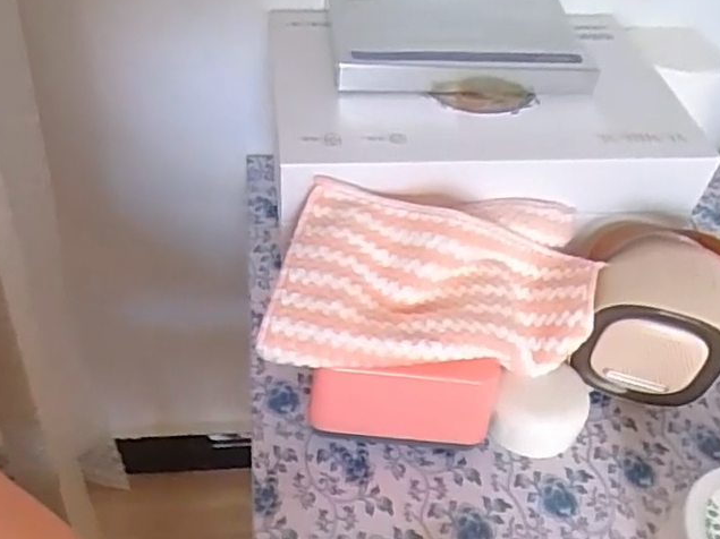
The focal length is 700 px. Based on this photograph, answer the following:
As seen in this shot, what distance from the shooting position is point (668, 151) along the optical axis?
0.477 m

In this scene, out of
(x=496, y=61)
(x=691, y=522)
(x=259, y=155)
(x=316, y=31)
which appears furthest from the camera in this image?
(x=259, y=155)

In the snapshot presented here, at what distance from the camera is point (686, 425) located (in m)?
0.485

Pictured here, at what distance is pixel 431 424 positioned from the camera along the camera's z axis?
42.2cm

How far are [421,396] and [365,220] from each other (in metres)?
0.114

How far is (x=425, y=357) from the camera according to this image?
400 millimetres

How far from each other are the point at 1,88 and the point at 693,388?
0.455m

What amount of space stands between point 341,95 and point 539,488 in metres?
0.295

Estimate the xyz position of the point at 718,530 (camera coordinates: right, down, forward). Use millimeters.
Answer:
(192, 141, 369)

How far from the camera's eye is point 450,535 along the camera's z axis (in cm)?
41.3

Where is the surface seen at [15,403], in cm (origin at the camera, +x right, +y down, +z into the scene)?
(-22.3, 8.8, 44.6)

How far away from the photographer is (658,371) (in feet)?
1.489

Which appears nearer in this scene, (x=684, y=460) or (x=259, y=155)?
(x=684, y=460)

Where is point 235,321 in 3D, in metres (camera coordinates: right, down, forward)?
(-0.148, 0.063, 0.830)

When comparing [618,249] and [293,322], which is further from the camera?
[618,249]

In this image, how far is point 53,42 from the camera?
60.4 cm

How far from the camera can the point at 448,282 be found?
436 millimetres

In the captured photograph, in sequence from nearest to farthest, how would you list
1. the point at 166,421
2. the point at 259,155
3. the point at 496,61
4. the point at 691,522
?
the point at 691,522
the point at 496,61
the point at 259,155
the point at 166,421

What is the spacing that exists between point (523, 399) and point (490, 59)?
237 mm

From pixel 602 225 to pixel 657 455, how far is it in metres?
0.160

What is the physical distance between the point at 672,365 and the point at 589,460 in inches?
3.21

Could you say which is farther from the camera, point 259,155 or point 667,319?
point 259,155

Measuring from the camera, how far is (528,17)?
53.7cm
